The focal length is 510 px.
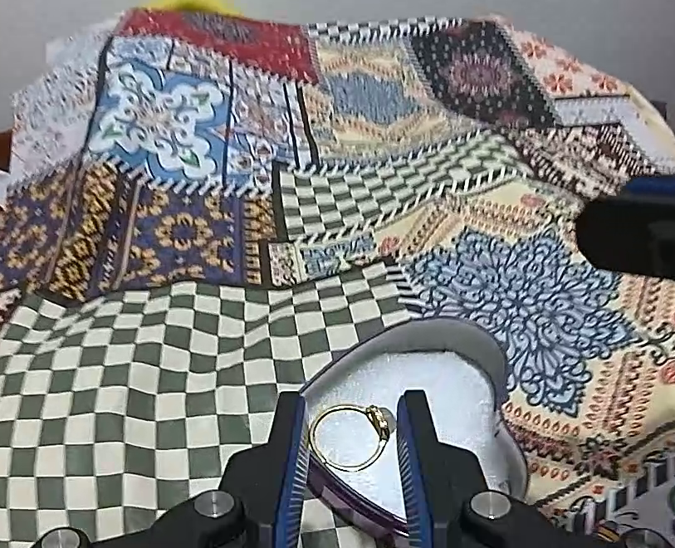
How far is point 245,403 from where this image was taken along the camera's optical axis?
9.04 inches

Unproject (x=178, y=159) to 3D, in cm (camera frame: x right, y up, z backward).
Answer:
(-13.3, 9.6, -40.5)

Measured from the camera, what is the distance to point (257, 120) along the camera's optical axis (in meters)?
0.46

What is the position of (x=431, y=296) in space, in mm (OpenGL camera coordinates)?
(51, -12, -273)

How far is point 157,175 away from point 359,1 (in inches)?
42.53

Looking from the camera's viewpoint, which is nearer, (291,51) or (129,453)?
(129,453)

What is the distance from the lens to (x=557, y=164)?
0.41m

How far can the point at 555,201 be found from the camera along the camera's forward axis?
1.086 feet

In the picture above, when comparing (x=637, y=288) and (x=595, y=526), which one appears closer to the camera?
(x=595, y=526)

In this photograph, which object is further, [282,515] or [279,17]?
[279,17]

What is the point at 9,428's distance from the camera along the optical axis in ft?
0.65

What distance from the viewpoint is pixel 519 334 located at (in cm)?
25.5

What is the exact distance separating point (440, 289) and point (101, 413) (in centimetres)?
18.5

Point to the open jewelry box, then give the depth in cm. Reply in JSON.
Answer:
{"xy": [437, 335], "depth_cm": 22.7}

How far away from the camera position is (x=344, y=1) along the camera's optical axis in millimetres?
1221

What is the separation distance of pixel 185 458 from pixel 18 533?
8.8 cm

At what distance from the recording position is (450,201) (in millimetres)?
350

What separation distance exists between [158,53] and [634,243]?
474 millimetres

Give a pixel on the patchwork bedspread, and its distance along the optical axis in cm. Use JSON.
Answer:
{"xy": [155, 359], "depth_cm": 24.0}
